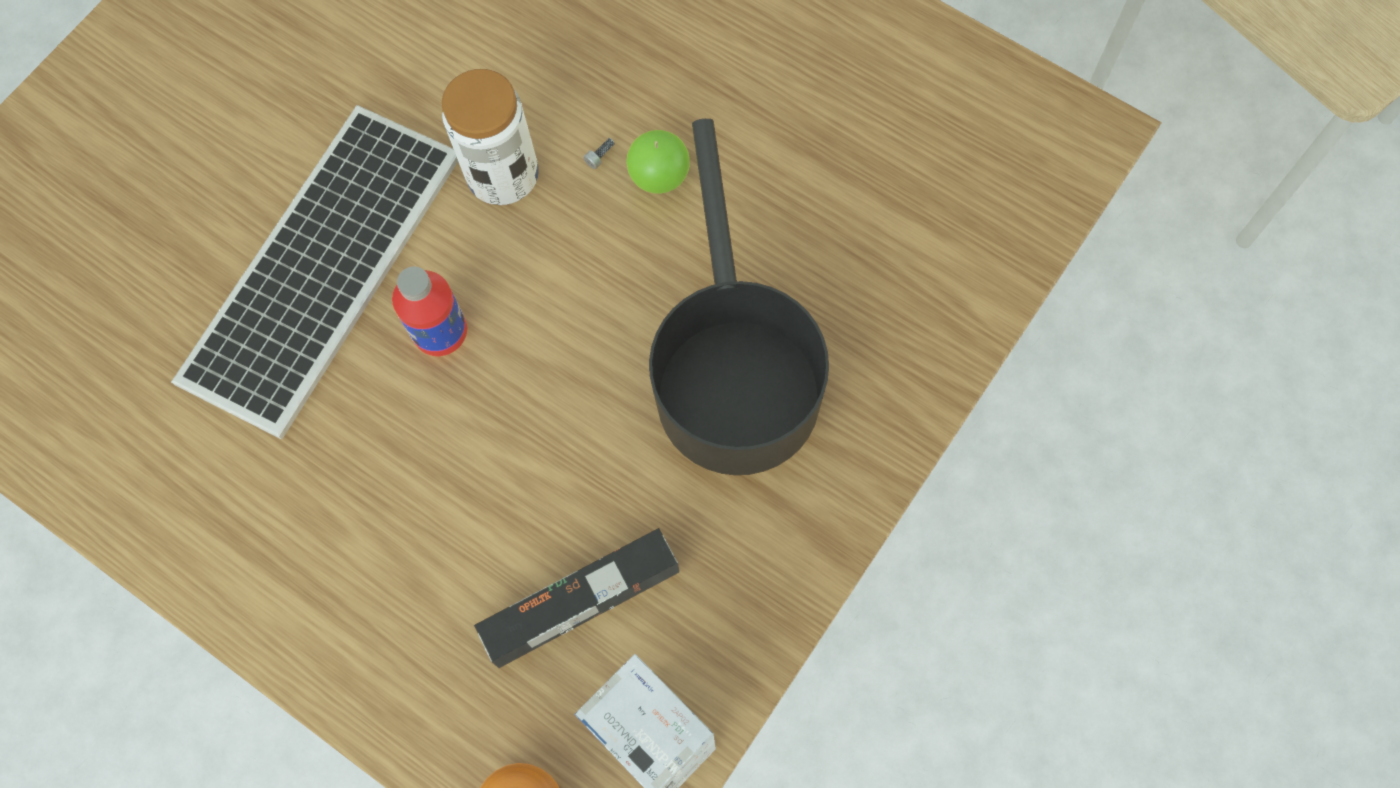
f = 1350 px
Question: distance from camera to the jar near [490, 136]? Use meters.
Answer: About 1.3m.

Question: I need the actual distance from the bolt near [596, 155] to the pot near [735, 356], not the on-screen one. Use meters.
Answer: About 0.3m.

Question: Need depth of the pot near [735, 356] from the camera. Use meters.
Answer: About 1.4m.

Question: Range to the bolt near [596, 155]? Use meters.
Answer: About 1.4m.

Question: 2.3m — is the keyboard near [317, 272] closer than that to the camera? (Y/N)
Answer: Y.

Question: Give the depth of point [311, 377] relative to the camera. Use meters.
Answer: About 1.4m.

